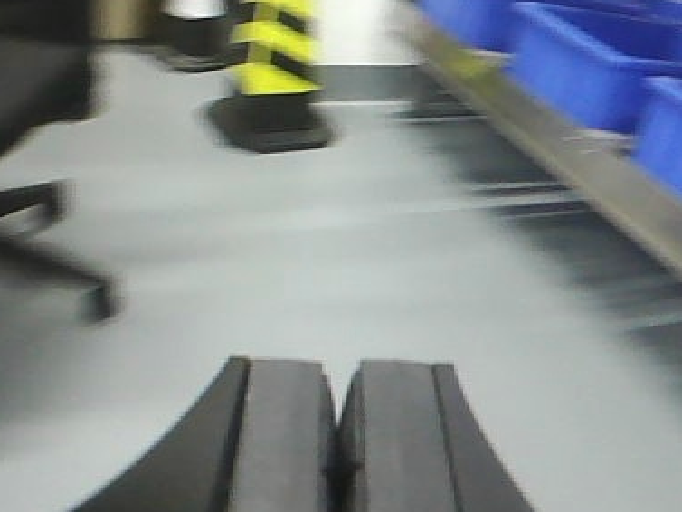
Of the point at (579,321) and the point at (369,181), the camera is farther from the point at (369,181).
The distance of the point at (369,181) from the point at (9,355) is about one hundred thirty-three centimetres.
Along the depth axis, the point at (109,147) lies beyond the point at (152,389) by seventy-three centimetres.
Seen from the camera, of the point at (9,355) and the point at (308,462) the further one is the point at (9,355).
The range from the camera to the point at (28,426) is one hundred twenty-nine centimetres.
